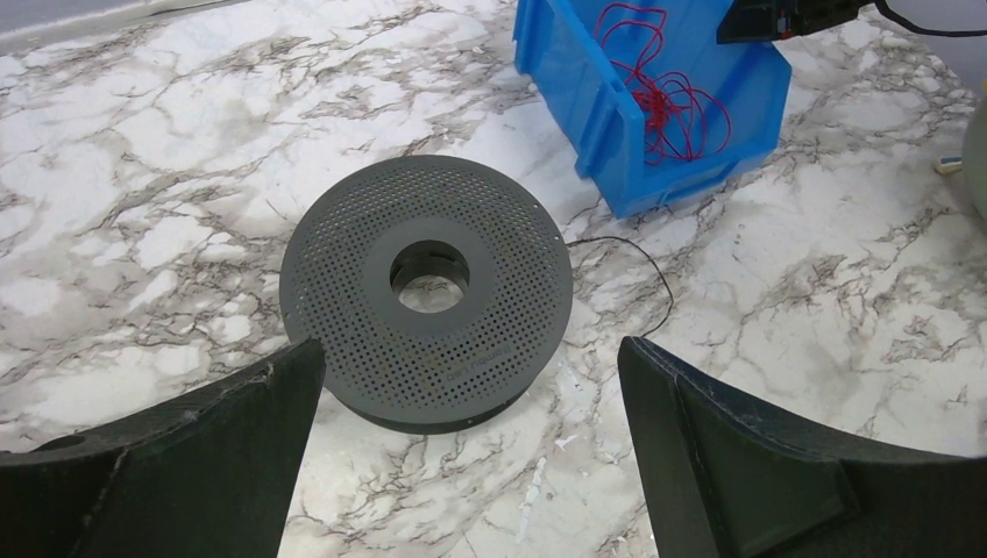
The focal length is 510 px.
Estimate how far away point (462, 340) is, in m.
0.331
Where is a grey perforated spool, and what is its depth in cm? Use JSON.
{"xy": [426, 215], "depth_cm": 36.4}
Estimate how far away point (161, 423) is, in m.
0.083
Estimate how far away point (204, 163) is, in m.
0.438
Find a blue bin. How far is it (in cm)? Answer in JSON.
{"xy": [741, 72], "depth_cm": 42.4}
